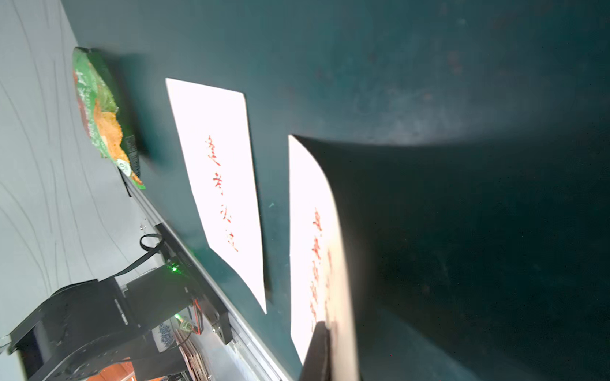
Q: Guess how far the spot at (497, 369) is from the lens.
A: About 6.7 centimeters
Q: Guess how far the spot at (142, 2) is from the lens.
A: About 16.8 centimeters
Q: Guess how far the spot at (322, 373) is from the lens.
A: About 6.7 centimeters
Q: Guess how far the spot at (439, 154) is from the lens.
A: About 6.3 centimeters
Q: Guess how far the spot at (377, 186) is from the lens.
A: About 7.9 centimeters
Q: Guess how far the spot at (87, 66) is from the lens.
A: About 27.0 centimeters
